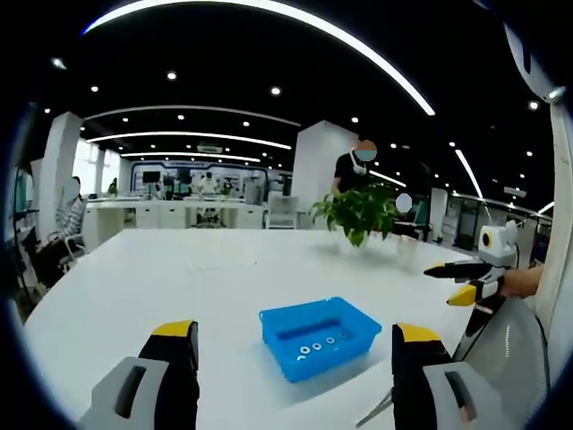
sensor-to-spot at pixel 180,295 distance (cm)	35.5
distance between the spot at pixel 424,202 and the spot at pixel 322,274 (cm)	164.1
measured depth of the spot at pixel 261,275 (cm)	53.8
